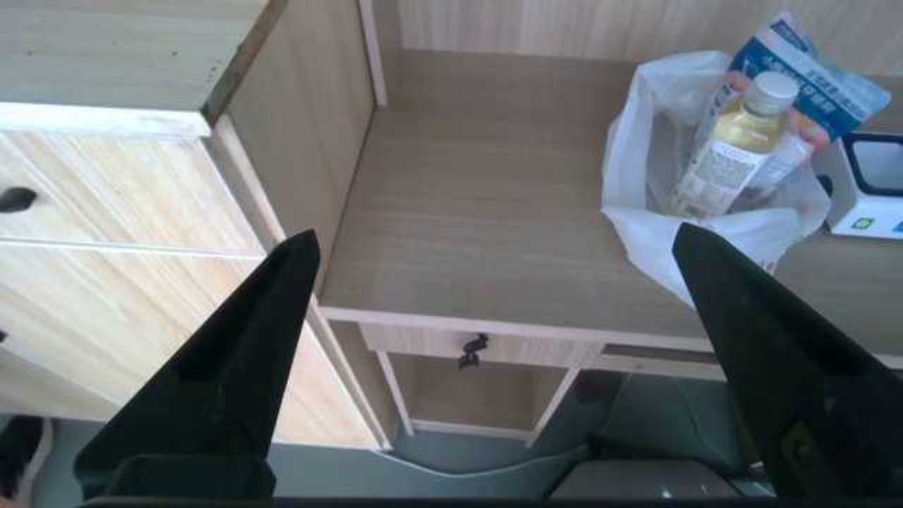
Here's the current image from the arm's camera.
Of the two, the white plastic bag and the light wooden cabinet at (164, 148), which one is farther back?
white plastic bag

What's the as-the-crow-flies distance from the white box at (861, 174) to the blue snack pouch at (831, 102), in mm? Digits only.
112

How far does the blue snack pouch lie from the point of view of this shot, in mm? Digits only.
475

